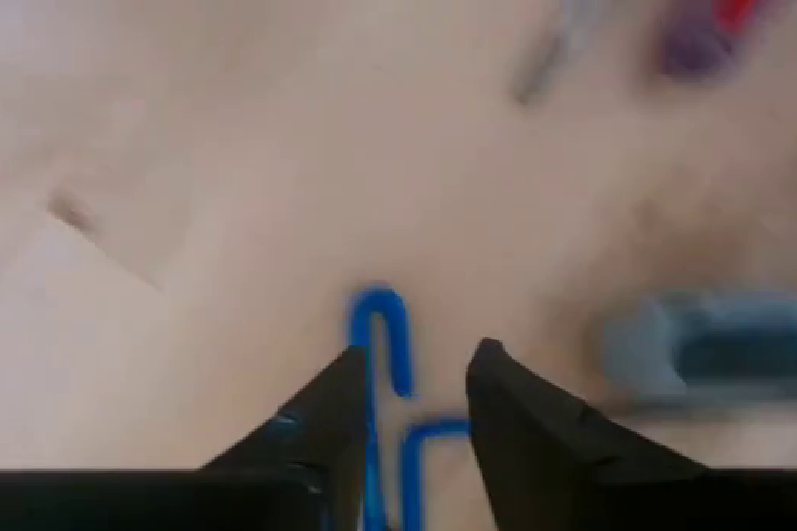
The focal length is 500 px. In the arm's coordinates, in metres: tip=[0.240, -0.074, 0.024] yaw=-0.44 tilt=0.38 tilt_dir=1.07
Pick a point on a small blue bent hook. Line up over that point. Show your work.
Small blue bent hook: at (400, 351)
Going straight down, the gripper lands at: (403, 351)
Error right in the image ≈ -0.001 m
Error up in the image ≈ 0.000 m
Image right, in the arm's axes = (cos(yaw), sin(yaw)) = (cos(-0.44), sin(-0.44)) = (0.905, -0.426)
Image up, in the arm's axes = (-sin(yaw), cos(yaw)) = (0.426, 0.905)
Move = error right × image right + error up × image up = -0.001 × (0.905, -0.426) + 0.000 × (0.426, 0.905) = (-0.001, 0.000) m
New position = tip + move = (0.240, -0.074) + (-0.001, 0.000) = (0.239, -0.074) m
Distance to move = √((-0.001)² + 0.000²) = 0.001 m
Lined up already (within 0.02 m)? 0.001 < 0.02, so yes
